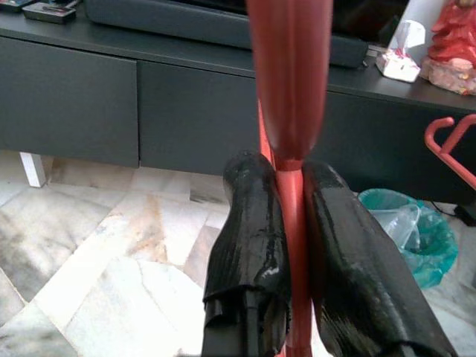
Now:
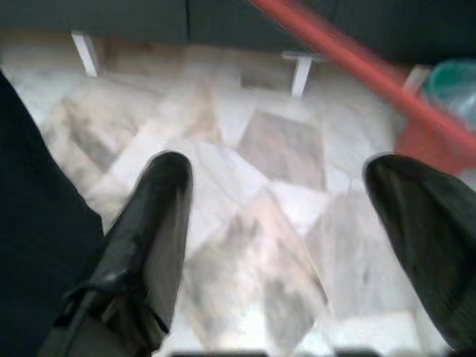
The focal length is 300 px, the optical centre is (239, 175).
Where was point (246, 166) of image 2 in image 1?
[192, 288]
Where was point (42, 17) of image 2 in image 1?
out of view
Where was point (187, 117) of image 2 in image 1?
[133, 233]
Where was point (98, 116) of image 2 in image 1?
[33, 231]
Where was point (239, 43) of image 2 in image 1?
[188, 166]
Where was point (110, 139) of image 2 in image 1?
[42, 258]
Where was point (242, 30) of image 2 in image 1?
[192, 156]
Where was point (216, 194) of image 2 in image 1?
[158, 323]
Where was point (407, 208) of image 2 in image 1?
on the gripper
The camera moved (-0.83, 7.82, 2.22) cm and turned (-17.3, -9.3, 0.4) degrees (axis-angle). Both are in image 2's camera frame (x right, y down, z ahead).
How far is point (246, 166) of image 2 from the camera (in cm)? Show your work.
In image 1: (192, 288)
Lens distortion: small
Without the rotation = (192, 288) rotated by (17.3, 9.3, -0.4) degrees = (243, 192)
Disparity in y = 192 - 166 = 26 px
Pixels from centre = 192 - 175 = 17 px
Depth = (focal length * move down - pixels from centre * move ahead) / disparity = (300 * 7.82 - 17 * 2.22) / 26 = (2346 - 37.74) / 26 = 2308.26 / 26 = 88.8 cm
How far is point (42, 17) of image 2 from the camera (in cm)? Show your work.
In image 1: out of view, so can't triangulate
Depth ~ 84.7 cm
